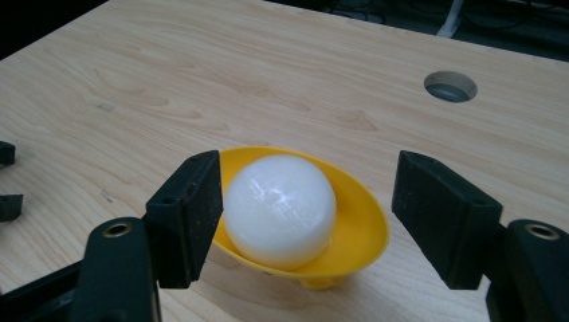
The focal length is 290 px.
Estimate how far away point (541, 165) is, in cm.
23.2
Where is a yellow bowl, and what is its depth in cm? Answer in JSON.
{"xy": [360, 232], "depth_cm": 17.1}
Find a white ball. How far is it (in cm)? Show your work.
Pixel: (279, 201)
Edges: (279, 154), (279, 267)
Span in pixels = 267 - 154 = 113 px
Physical span: about 6.6 cm
Distance from the camera = focal length * physical span / span in pixels = 290 * 6.6 / 113 = 16.9 cm
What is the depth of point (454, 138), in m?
0.256
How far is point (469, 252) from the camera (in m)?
0.073
